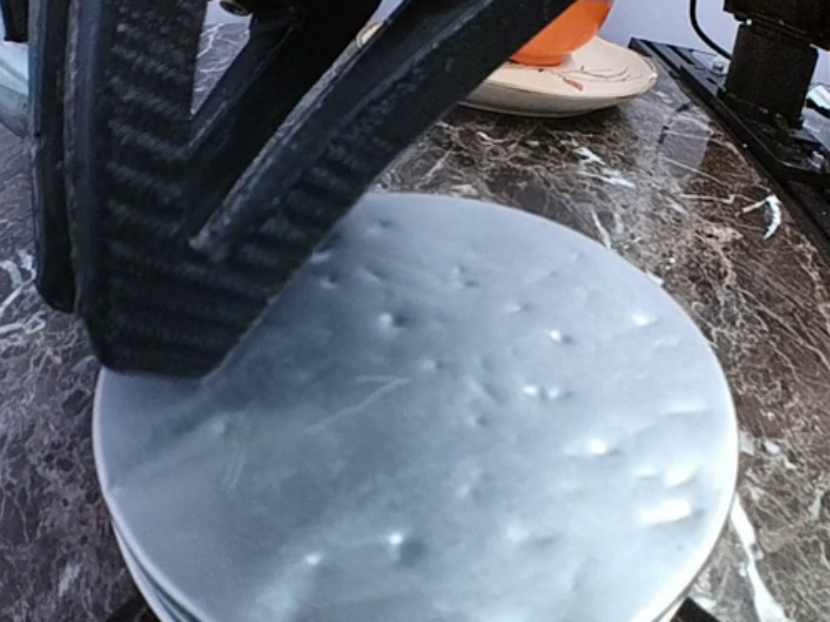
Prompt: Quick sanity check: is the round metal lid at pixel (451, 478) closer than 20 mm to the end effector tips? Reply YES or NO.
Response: NO.

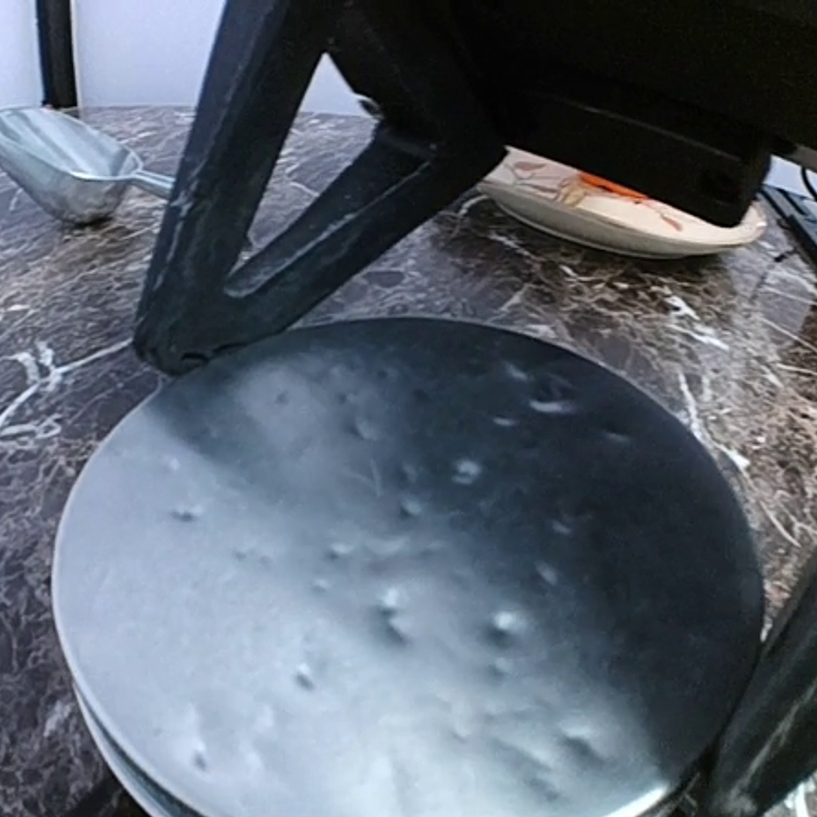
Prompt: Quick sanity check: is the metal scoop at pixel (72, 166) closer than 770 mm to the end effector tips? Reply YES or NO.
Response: YES.

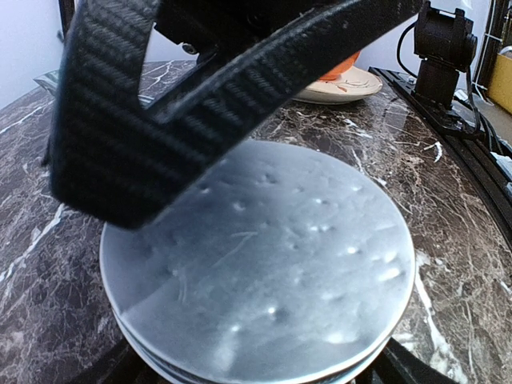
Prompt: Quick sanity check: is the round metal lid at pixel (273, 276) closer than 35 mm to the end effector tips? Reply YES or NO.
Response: NO.

